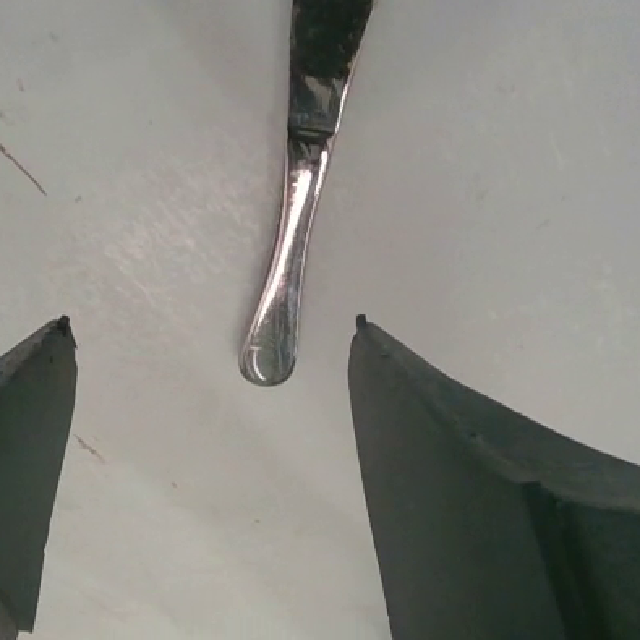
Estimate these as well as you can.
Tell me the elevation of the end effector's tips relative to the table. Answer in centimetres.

4.3 cm

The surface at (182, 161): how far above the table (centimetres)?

0.0 cm

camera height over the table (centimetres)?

13.7 cm

